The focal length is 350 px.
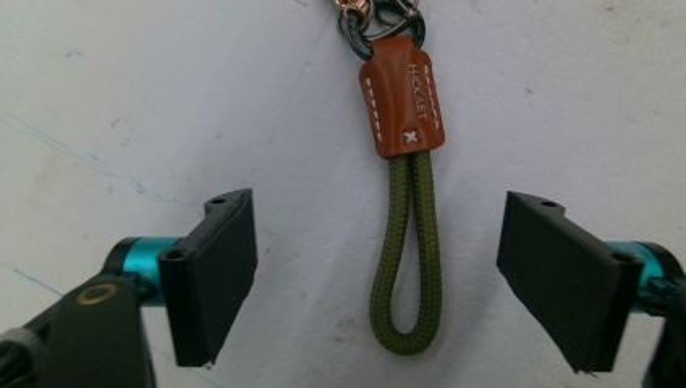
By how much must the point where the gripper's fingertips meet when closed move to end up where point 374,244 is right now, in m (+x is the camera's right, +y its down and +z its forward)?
(0.002, 0.011, 0.013)

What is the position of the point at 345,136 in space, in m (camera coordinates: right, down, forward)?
(0.001, -0.021, 0.128)

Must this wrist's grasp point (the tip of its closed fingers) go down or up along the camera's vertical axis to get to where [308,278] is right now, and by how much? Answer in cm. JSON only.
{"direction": "down", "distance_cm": 2.4}

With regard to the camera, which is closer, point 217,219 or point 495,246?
point 217,219

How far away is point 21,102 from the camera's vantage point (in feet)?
0.475

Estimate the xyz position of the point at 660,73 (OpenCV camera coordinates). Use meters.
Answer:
(0.105, -0.040, 0.116)

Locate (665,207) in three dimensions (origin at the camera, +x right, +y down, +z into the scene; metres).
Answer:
(0.106, 0.005, 0.115)

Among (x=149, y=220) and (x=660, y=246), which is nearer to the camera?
(x=660, y=246)

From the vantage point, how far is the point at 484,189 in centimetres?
12.2

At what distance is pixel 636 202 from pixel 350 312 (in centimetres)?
10.4

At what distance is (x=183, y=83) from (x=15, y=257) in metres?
0.102

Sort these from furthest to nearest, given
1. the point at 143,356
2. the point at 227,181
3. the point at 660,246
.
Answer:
the point at 227,181, the point at 660,246, the point at 143,356

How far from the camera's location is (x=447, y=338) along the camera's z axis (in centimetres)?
12.3

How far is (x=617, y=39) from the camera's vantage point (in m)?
0.117

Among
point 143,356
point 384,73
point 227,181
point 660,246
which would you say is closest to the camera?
point 143,356

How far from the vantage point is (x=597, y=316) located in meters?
0.063

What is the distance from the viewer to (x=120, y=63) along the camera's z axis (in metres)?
0.139

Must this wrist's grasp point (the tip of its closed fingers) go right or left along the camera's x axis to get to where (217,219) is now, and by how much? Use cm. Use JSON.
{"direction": "left", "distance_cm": 3.9}

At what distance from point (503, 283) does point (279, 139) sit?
9.5cm

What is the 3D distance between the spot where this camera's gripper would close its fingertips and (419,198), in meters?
0.017

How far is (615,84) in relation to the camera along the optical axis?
0.384 feet

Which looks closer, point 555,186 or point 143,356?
point 143,356

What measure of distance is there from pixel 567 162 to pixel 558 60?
0.115 feet

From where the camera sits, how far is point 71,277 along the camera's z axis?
14.1 centimetres

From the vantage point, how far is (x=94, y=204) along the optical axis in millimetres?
140

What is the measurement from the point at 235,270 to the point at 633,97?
0.450 ft

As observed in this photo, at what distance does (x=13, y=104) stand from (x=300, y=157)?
124mm
